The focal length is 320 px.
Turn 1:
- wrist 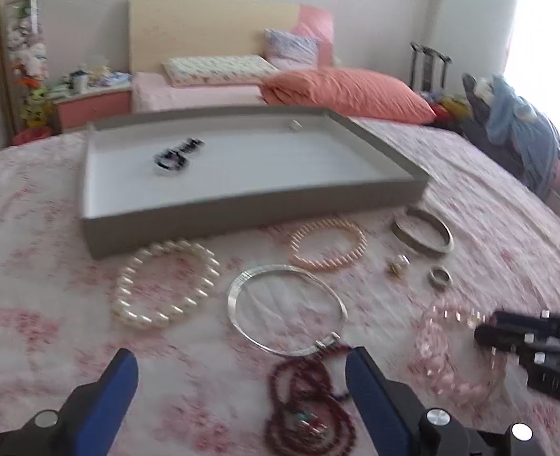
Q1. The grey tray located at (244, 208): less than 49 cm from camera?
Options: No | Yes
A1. Yes

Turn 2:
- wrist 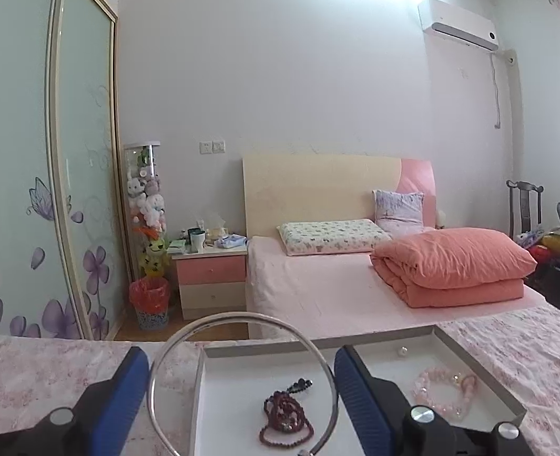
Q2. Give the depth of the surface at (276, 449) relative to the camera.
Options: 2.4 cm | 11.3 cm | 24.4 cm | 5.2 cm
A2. 24.4 cm

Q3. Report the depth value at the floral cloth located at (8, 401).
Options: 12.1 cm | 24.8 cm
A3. 24.8 cm

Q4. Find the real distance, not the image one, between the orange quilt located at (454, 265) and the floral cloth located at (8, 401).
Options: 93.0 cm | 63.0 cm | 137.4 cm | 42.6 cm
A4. 137.4 cm

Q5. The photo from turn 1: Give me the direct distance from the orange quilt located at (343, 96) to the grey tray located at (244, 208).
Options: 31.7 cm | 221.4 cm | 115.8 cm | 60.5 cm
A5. 115.8 cm

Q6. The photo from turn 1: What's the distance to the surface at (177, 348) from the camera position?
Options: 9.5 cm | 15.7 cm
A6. 15.7 cm

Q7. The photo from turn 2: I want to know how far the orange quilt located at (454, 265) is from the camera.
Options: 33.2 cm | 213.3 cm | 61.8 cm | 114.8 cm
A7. 114.8 cm

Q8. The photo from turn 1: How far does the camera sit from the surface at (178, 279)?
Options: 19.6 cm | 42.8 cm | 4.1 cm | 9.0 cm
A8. 19.6 cm

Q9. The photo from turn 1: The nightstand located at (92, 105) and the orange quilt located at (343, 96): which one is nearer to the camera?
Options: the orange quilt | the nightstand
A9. the orange quilt

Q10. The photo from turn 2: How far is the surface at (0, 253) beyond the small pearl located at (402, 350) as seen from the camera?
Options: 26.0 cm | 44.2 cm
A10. 44.2 cm

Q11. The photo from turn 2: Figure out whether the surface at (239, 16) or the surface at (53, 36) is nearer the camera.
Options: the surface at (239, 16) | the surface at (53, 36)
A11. the surface at (53, 36)

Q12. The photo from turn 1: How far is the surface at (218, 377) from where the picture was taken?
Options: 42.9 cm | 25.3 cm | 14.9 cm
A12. 14.9 cm

